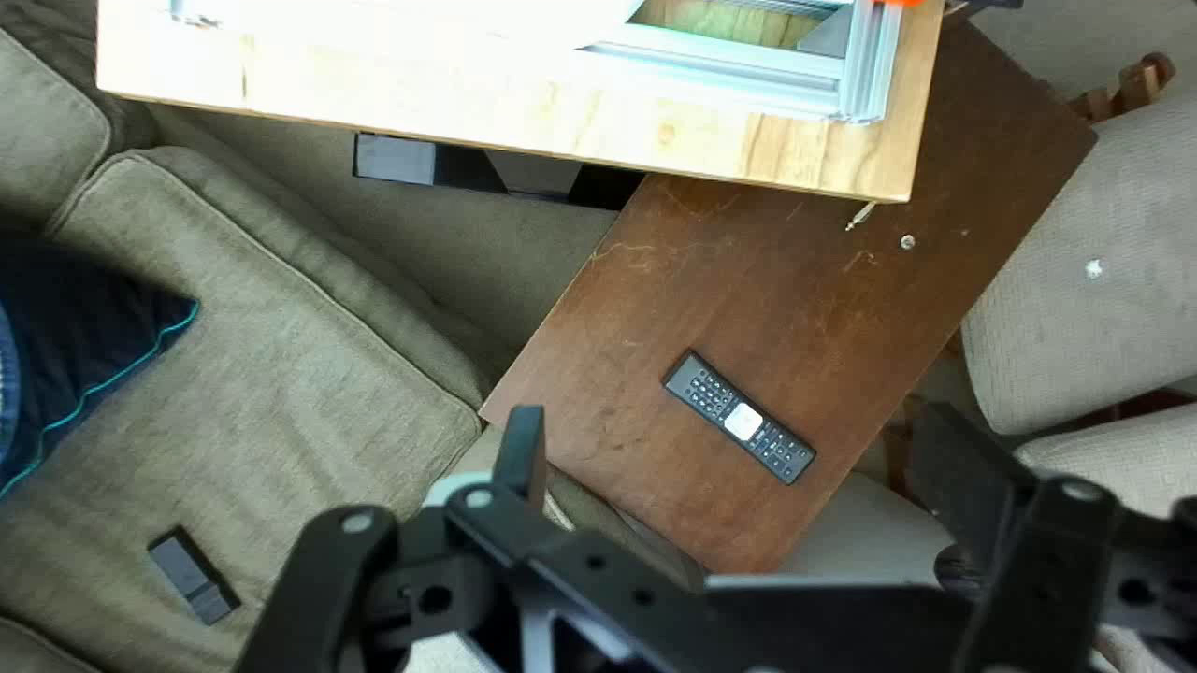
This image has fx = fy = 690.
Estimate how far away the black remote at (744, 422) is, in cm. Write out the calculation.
Physical size ≈ 18.6 cm
Edges: (675, 367), (803, 469)
Size in pixels = √((803 − 675)² + (469 − 367)²) = 164 px
Depth = focal length × physical size ÷ size in pixels = 690 × 18.6 ÷ 164 = 78.3 cm
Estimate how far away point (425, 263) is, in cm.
121.3
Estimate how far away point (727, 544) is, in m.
0.799
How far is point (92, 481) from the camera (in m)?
0.849
